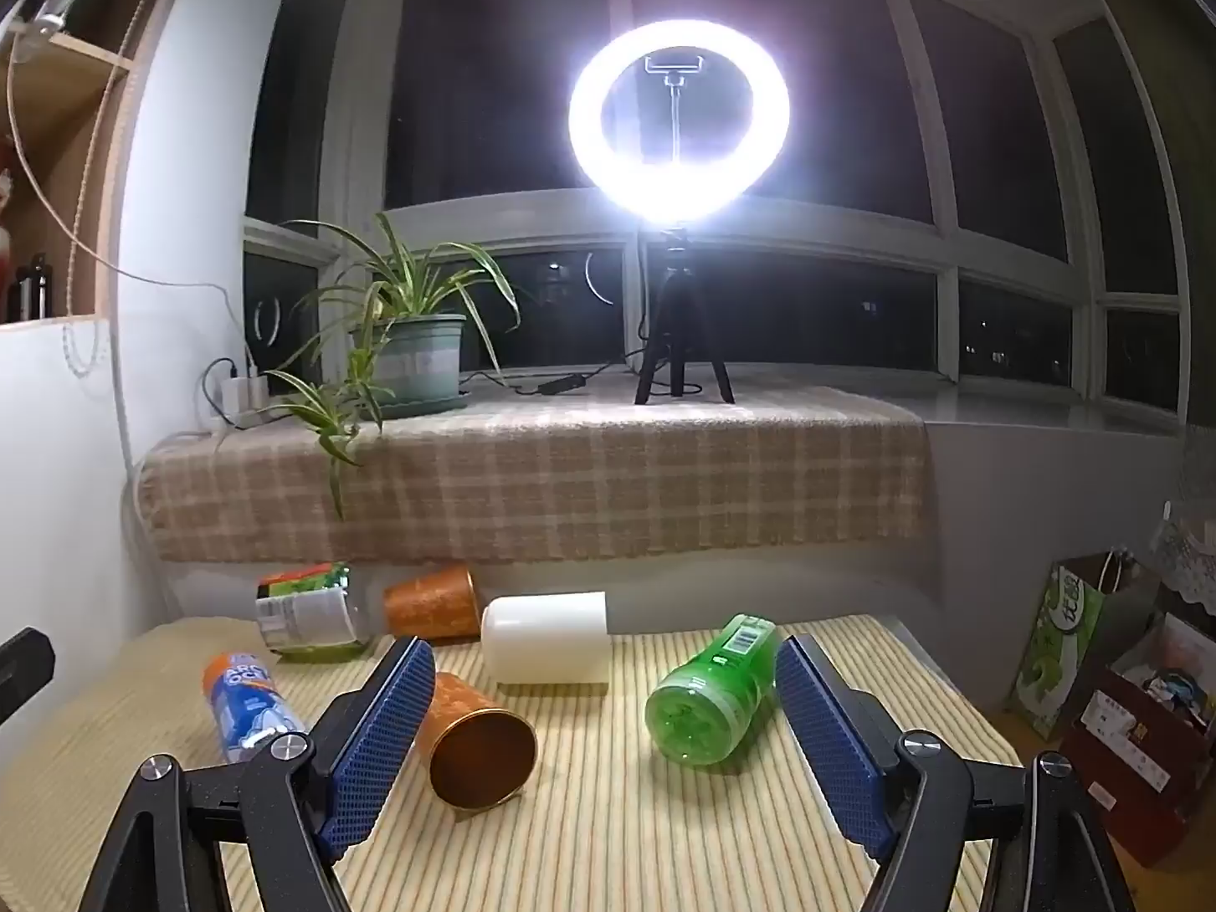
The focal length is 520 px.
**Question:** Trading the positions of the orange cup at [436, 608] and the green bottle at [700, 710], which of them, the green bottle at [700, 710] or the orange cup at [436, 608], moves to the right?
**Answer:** the orange cup

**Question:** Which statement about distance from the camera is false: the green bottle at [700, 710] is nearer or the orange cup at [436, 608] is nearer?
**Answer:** the orange cup is nearer

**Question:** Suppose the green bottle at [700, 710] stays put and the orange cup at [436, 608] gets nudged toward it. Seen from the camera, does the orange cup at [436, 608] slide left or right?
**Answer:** right

